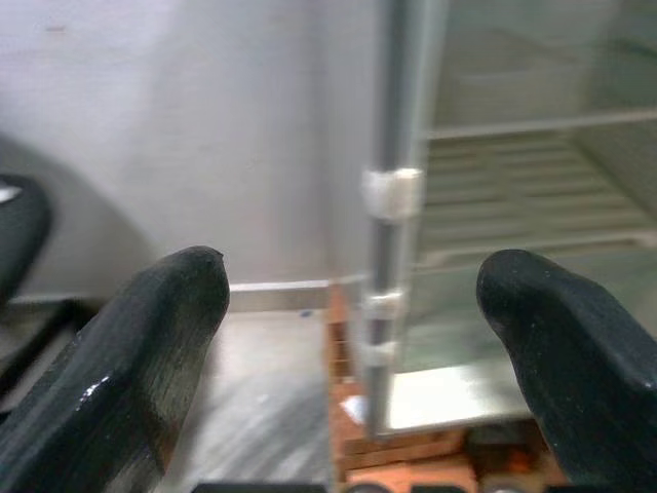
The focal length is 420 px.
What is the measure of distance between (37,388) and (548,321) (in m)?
0.08

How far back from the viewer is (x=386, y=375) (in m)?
0.48

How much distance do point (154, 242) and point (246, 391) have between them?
1.219ft

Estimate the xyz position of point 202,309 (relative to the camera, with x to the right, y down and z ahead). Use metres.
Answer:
(-0.026, 0.013, 0.085)

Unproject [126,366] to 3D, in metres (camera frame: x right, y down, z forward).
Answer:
(-0.029, 0.017, 0.059)

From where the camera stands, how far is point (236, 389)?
88.5cm

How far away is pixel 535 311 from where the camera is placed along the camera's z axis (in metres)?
0.08

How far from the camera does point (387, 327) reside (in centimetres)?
42.4

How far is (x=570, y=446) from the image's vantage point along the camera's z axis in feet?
0.23

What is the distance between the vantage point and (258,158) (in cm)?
79.7

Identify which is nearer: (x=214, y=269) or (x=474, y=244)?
(x=214, y=269)

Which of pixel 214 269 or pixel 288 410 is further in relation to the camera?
pixel 288 410

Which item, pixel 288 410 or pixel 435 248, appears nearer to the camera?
pixel 435 248

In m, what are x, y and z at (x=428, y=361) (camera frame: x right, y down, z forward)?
(0.145, 0.173, 0.630)

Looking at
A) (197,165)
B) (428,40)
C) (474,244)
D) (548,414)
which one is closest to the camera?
(548,414)

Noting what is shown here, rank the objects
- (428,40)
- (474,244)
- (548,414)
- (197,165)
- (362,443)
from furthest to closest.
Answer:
1. (197,165)
2. (362,443)
3. (474,244)
4. (428,40)
5. (548,414)

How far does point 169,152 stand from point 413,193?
60.0 cm

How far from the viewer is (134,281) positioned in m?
0.08

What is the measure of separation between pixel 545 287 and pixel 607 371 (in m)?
0.02

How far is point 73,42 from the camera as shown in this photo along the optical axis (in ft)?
2.09

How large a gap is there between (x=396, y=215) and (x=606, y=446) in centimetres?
27.1

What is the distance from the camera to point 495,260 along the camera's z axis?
0.10 m

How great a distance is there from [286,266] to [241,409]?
12.42 inches
